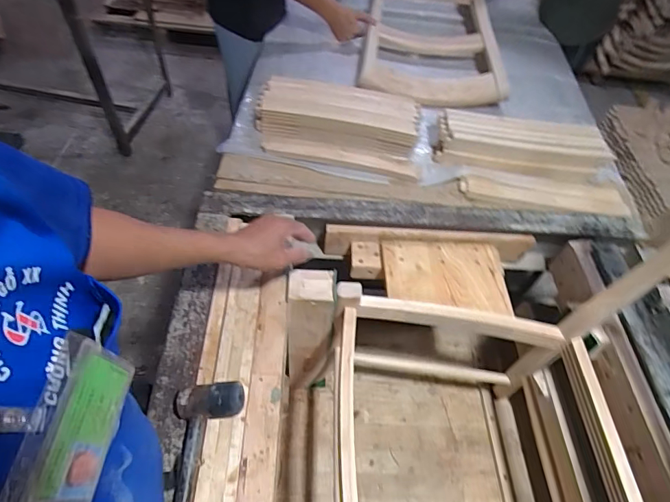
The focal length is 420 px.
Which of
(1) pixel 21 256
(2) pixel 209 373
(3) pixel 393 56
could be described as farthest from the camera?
(3) pixel 393 56

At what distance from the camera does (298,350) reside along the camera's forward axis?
0.893m

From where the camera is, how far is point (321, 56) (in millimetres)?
1334

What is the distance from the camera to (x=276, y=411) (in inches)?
24.74

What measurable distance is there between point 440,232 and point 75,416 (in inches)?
29.44

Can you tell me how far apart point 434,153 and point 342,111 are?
25.1 centimetres

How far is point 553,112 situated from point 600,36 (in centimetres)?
44.1

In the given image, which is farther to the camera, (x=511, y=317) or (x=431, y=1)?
(x=431, y=1)

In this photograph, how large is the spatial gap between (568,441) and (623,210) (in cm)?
52.7

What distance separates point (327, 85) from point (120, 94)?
1653mm

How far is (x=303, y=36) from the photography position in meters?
1.354

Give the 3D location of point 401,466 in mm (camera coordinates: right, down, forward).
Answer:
(156, 506, 998)

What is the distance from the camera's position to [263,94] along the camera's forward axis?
3.406ft

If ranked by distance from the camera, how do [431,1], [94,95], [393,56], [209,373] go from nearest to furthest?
[209,373] → [393,56] → [431,1] → [94,95]

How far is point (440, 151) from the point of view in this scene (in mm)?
1047

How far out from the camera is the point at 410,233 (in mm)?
891

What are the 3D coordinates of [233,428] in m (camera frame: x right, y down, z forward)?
(-0.146, 0.257, 0.610)

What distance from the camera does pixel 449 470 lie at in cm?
100.3

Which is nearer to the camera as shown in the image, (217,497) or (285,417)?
(217,497)

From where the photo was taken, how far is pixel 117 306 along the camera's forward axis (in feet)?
1.010

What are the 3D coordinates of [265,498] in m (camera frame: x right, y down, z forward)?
(-0.092, 0.327, 0.561)

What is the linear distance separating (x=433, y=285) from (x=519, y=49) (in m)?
0.971

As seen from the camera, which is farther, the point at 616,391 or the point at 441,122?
the point at 441,122
